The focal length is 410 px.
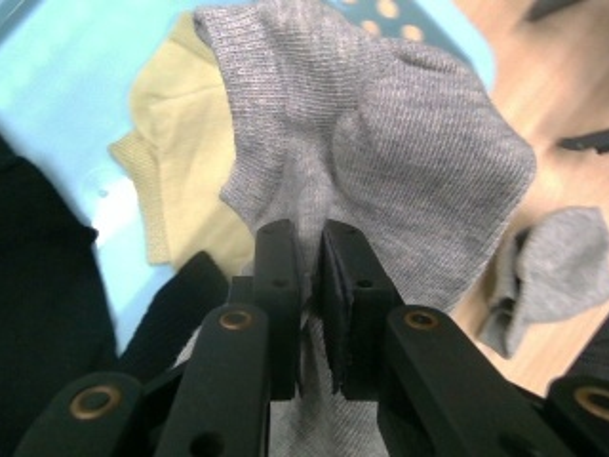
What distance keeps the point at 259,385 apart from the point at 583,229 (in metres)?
0.256

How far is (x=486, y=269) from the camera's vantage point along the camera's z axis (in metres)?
0.268

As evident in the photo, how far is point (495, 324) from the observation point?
0.264m

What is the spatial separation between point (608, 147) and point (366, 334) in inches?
9.90

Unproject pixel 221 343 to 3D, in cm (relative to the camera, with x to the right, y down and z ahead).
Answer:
(-1.3, 1.8, 6.4)

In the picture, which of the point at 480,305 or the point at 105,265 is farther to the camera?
the point at 480,305

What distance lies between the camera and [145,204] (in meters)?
0.210

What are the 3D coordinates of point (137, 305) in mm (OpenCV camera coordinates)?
(-89, 41, 213)

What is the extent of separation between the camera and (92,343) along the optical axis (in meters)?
0.202

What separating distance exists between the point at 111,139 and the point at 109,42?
5.1cm

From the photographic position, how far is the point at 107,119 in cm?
20.7

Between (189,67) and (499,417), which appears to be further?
(189,67)

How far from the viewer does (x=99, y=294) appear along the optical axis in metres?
0.206

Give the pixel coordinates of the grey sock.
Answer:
(377, 143)

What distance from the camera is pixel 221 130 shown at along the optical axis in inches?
8.41

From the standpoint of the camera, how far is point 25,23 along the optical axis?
0.645 ft

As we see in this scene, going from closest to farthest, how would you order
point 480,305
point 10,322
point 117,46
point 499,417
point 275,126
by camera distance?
1. point 499,417
2. point 275,126
3. point 10,322
4. point 117,46
5. point 480,305

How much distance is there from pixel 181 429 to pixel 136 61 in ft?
0.691
